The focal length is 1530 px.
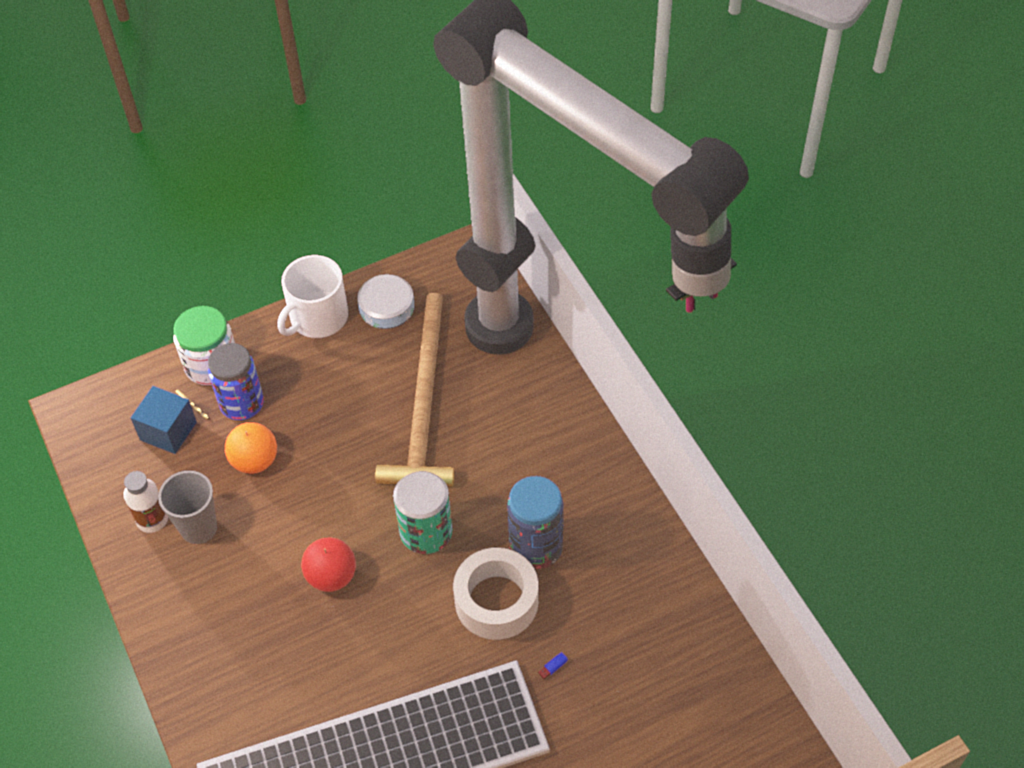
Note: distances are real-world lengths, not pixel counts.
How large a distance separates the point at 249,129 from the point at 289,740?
188.5cm

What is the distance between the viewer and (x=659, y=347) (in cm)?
314.6

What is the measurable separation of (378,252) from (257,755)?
1.54 meters

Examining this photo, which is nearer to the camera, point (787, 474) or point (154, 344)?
point (787, 474)

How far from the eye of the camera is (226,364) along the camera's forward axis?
219.2 cm

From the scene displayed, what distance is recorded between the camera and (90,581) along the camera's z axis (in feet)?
9.42

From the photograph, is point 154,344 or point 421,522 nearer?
point 421,522

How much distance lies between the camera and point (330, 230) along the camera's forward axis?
3.34 meters

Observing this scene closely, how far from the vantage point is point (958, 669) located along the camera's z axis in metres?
2.73

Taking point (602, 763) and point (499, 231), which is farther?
point (499, 231)

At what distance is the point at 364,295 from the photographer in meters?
2.36

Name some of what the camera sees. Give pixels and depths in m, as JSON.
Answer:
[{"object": "hammer", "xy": [421, 404], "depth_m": 2.254}, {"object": "can", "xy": [386, 301], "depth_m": 2.351}]

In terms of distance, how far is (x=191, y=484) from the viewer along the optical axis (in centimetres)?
213.4

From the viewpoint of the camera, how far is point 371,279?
2375 millimetres

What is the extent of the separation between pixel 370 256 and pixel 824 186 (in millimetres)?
1010

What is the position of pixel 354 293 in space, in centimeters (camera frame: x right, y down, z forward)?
(-24.7, -14.2, 240.5)

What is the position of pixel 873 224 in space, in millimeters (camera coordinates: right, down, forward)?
(782, -345, 3317)

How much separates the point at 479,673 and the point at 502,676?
0.03m
